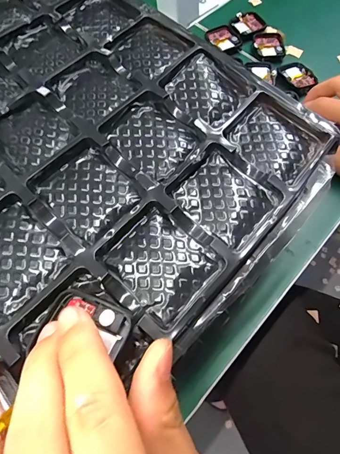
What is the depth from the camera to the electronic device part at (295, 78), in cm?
38.7
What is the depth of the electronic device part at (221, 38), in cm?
41.6
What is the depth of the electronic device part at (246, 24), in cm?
43.0
